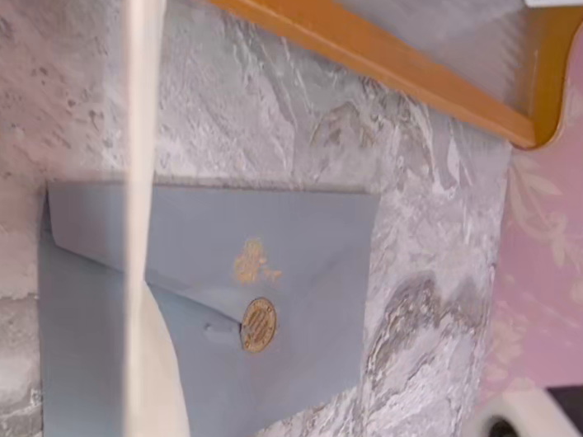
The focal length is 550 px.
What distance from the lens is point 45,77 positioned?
0.549 ft

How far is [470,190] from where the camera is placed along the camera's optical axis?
48.9 cm

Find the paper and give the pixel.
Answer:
[147,82]

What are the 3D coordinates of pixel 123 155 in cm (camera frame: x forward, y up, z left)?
(19.3, 2.0, 6.0)

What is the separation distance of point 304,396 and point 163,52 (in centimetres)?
18.2

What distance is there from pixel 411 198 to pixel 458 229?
97mm

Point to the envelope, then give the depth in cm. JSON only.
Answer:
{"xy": [243, 338], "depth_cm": 25.0}

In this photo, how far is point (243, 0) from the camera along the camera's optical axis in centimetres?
20.5

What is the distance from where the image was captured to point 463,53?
15.75 inches

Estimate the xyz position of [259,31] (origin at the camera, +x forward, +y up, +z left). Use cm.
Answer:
(25.4, 7.3, 1.6)

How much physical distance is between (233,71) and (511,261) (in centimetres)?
46.9

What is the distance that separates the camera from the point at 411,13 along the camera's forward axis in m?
0.342

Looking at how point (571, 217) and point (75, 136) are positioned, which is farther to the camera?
point (571, 217)

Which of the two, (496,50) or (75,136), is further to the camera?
(496,50)

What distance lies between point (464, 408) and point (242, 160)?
1.290 feet

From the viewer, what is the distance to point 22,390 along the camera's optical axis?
16.1 cm

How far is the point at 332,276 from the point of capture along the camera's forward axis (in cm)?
31.3

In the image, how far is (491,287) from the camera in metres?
0.563

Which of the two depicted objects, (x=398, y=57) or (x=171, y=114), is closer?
(x=171, y=114)
